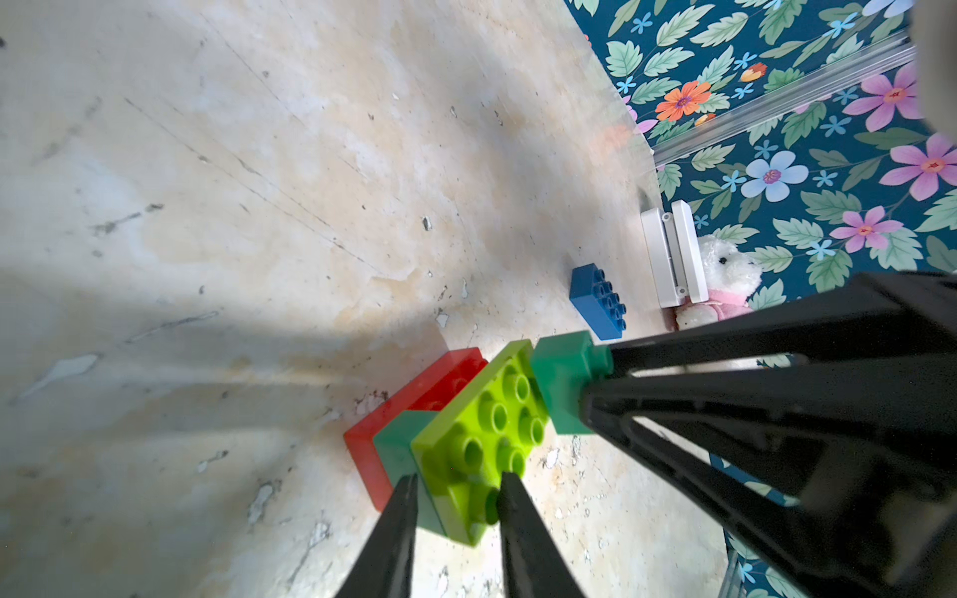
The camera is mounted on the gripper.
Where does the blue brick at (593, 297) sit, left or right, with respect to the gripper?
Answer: Right.
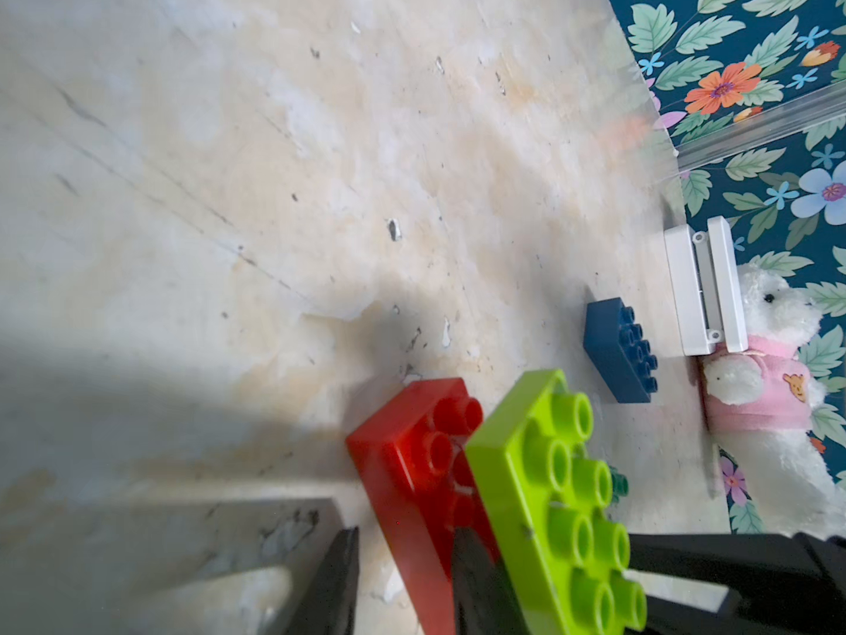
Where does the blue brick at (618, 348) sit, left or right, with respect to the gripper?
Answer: Right.
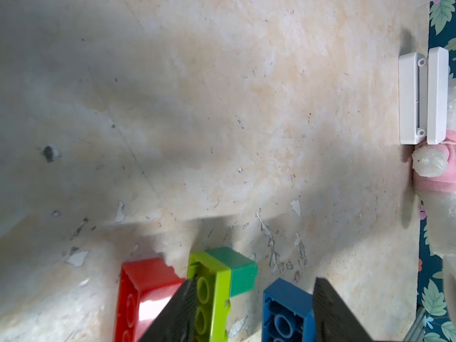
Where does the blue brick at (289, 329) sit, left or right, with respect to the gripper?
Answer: Right.
